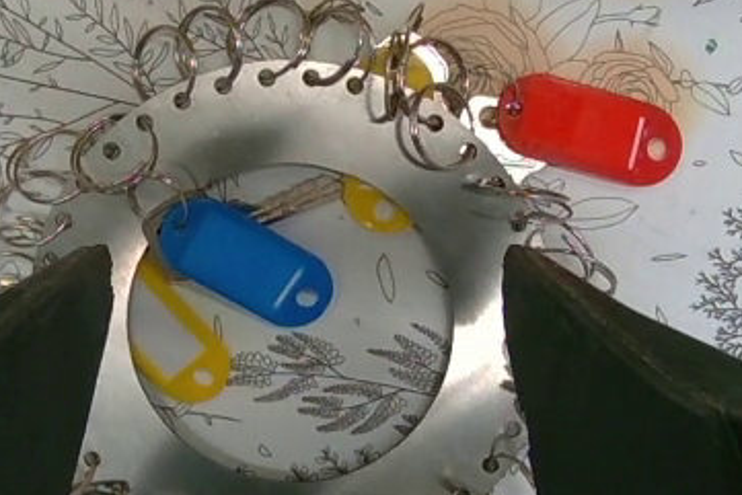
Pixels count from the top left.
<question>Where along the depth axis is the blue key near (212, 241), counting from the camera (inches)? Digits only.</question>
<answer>8.2</answer>
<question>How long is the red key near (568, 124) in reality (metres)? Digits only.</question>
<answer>0.048</answer>
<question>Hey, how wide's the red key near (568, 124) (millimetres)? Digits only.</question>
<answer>22</answer>
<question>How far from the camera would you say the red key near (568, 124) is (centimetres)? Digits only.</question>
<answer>20.1</answer>
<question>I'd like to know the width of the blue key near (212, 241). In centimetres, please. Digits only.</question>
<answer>2.1</answer>
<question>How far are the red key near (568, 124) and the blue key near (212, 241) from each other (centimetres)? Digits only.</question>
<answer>9.4</answer>
